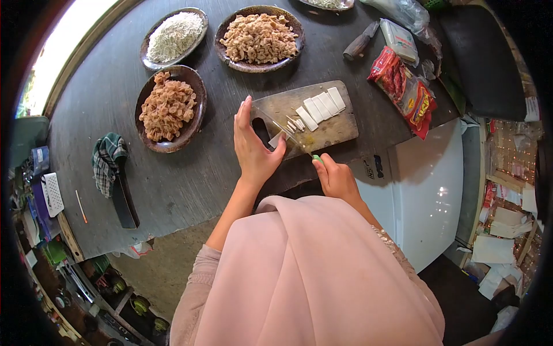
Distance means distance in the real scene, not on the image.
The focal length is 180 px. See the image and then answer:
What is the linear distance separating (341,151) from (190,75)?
14.66 inches

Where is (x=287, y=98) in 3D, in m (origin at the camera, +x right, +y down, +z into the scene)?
(0.017, -0.159, 0.322)

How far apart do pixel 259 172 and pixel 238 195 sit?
63 millimetres

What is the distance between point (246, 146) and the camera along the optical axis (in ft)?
0.978

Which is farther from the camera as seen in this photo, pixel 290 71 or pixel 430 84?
pixel 430 84

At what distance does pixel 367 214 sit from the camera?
0.310 meters

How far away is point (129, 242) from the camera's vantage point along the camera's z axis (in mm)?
392

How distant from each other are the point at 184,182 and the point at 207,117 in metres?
0.152

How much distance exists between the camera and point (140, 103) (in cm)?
27.9

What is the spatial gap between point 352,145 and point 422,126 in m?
0.253

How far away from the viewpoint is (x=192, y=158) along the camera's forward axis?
0.349 metres

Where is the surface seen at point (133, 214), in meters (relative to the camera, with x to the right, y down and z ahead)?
(-0.398, 0.094, 0.355)

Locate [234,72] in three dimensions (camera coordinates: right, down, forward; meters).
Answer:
(-0.092, -0.224, 0.311)

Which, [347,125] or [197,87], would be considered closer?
[197,87]

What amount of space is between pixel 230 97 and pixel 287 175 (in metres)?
0.203

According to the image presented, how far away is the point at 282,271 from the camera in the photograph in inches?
6.28

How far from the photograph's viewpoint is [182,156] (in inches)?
13.57

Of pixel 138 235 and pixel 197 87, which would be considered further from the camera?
pixel 138 235

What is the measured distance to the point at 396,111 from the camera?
358mm

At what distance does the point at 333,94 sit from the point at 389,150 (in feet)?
1.107

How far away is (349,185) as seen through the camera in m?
0.309
